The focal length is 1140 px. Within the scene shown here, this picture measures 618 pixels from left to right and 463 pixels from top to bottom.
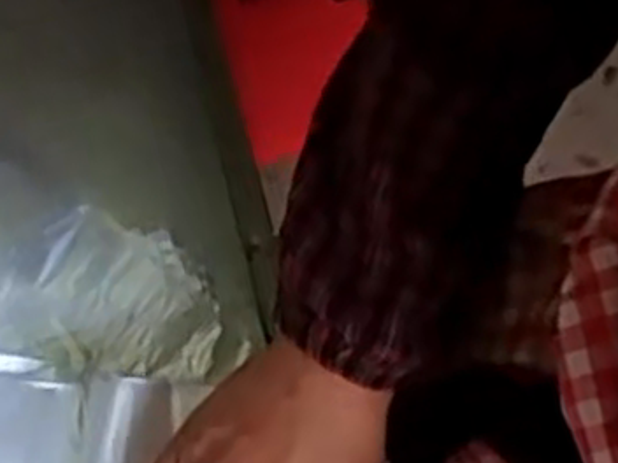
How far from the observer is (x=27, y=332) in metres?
0.562

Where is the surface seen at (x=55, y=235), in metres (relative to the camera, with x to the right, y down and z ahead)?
(-0.129, 0.003, 0.573)

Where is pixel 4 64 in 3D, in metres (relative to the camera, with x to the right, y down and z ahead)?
(-0.170, -0.094, 0.620)

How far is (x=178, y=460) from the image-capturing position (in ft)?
1.683

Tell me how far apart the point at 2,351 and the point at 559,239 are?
26.3cm

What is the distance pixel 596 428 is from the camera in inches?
15.10

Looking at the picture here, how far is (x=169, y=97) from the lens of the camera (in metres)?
0.646

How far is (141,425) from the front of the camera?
0.549 meters

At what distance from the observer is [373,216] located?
0.465 m

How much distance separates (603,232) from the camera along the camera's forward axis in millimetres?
397

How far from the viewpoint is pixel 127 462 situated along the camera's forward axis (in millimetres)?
542

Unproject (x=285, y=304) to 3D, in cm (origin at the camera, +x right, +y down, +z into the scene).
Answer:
(-1.1, 3.0, 48.9)

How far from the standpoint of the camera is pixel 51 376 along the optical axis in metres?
0.558

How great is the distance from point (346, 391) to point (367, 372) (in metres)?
0.016
